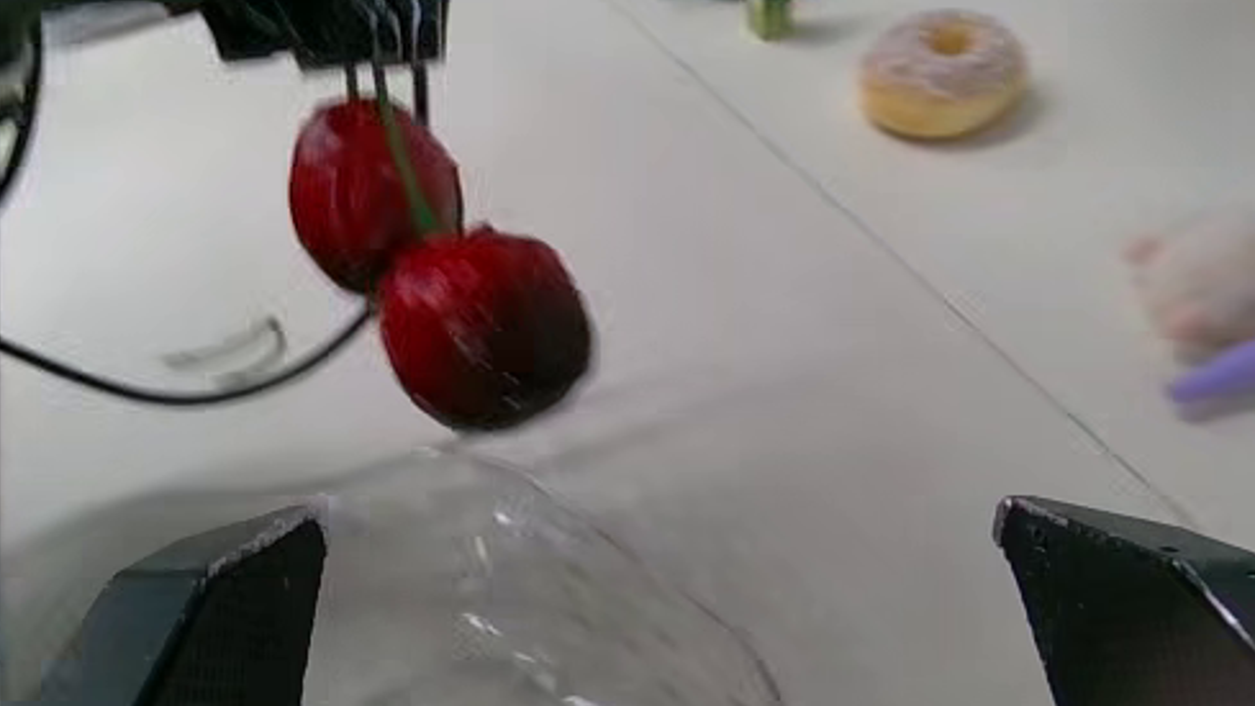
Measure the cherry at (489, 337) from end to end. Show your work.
Real span ≈ 2.6 cm
Endpoints: (439, 237), (528, 416)
Span in the image = √((528 - 439)² + (416 - 237)²) = 200 px
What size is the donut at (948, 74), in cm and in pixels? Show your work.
Real span ≈ 8.0 cm
Endpoints: (861, 74), (1027, 74)
Span in the image = 1027 - 861 = 166 px
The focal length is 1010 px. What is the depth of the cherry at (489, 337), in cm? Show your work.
Distance = focal length × real span / span in the image = 1010 × 2.6 / 200 = 13.1 cm
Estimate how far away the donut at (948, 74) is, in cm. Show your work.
Distance = focal length × real span / span in the image = 1010 × 8.0 / 166 = 48.7 cm
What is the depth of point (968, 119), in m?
0.478
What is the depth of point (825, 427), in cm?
37.5
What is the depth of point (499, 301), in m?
0.127
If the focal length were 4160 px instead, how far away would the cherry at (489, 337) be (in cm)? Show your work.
Distance = focal length × real span / span in the image = 4160 × 2.6 / 200 = 54.1 cm
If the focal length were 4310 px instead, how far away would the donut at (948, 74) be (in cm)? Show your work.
Distance = focal length × real span / span in the image = 4310 × 8.0 / 166 = 207.7 cm
